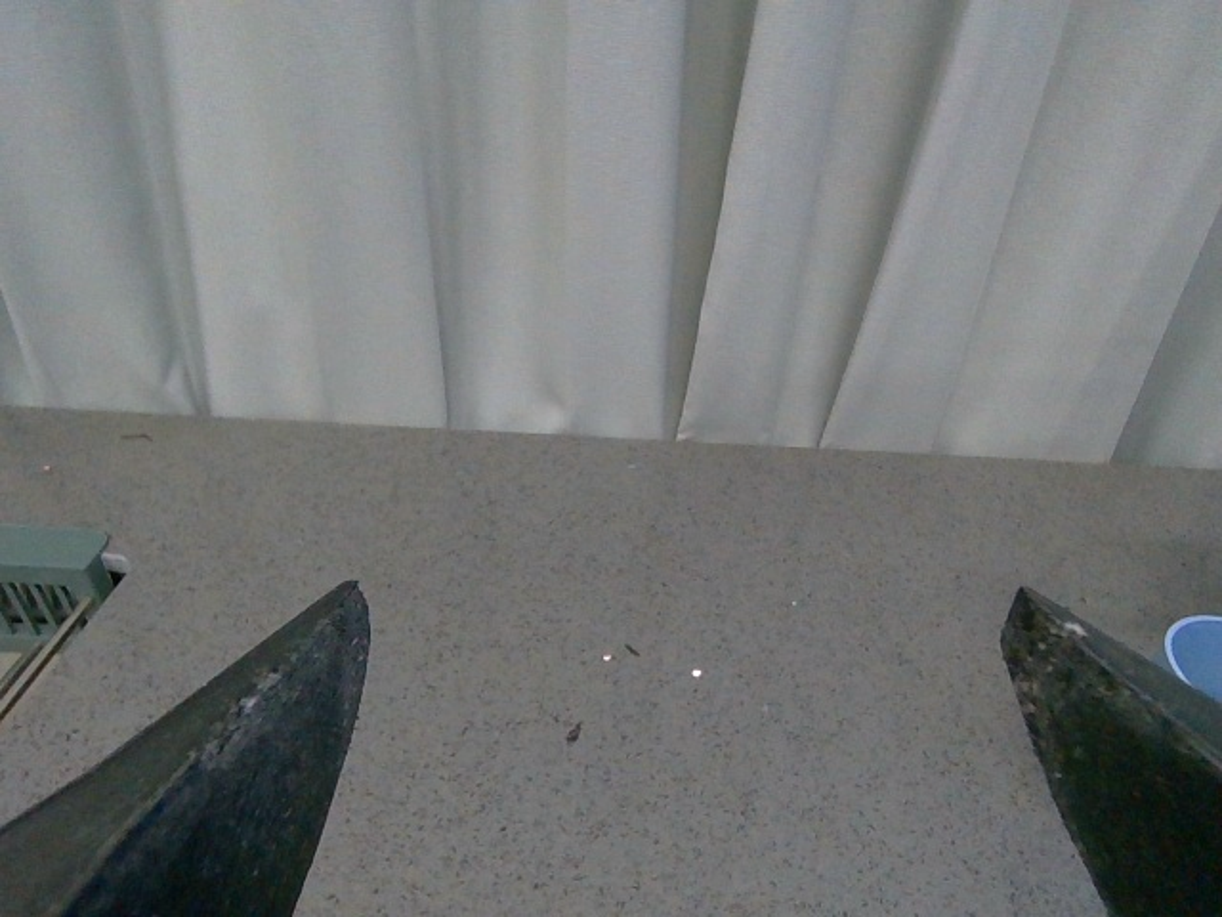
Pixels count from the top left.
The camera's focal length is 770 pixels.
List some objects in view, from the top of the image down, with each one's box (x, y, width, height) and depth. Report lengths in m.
1. white curtain: [0, 0, 1222, 466], 0.556 m
2. green dish rack: [0, 525, 115, 191], 0.468 m

